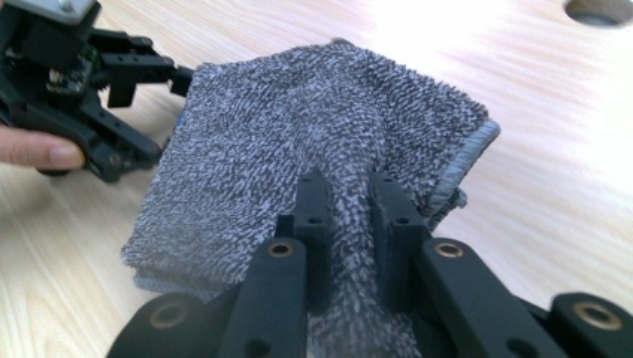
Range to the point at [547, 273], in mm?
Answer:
Around 168 mm.
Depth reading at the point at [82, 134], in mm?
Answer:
The depth is 183 mm.
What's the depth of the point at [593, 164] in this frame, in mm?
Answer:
The point at [593, 164] sits about 194 mm away.
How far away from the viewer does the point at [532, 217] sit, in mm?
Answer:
Looks like 185 mm.
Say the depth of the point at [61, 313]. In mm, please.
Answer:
Estimated at 200 mm.
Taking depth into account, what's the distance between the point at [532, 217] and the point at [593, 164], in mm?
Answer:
Estimated: 54 mm.
